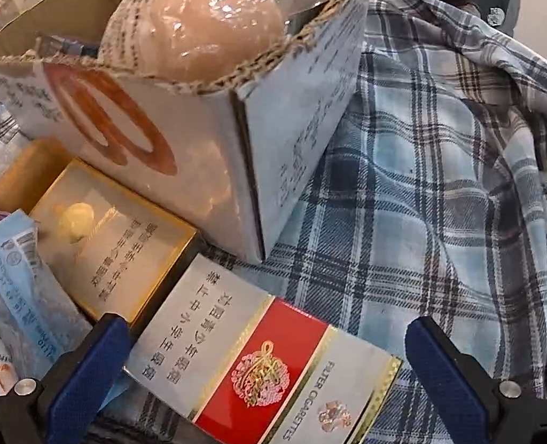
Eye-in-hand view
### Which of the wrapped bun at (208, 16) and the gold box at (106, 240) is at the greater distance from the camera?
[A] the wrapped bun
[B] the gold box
B

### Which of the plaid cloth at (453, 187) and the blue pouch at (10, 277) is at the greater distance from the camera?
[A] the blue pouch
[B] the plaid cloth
B

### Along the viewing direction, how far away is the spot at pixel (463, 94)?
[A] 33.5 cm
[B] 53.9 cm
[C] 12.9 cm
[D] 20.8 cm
D

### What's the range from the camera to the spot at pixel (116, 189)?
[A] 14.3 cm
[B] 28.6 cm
A

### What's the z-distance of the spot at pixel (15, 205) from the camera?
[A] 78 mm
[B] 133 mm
B

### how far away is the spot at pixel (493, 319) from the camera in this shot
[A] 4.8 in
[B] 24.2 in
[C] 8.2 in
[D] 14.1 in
A

